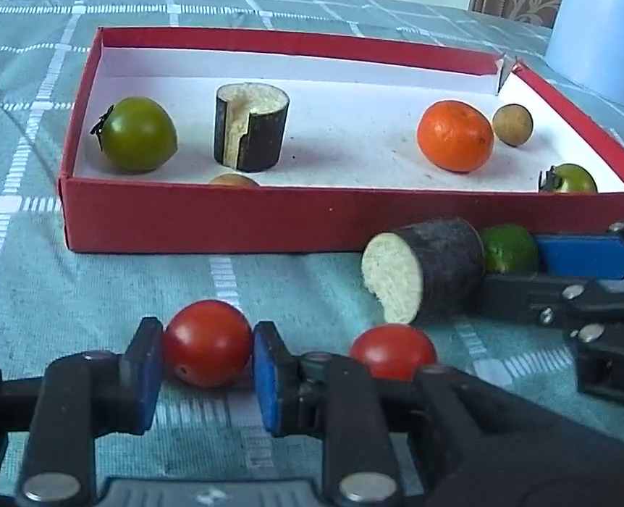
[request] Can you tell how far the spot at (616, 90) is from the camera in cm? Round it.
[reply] 53 centimeters from the camera.
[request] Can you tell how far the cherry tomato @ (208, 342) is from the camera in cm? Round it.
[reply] 14 centimeters from the camera.
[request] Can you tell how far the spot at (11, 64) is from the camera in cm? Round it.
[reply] 33 centimeters from the camera.
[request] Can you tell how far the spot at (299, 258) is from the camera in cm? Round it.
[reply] 22 centimeters from the camera.
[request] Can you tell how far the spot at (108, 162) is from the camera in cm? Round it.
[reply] 24 centimeters from the camera.
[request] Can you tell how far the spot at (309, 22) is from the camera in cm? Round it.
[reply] 50 centimeters from the camera.
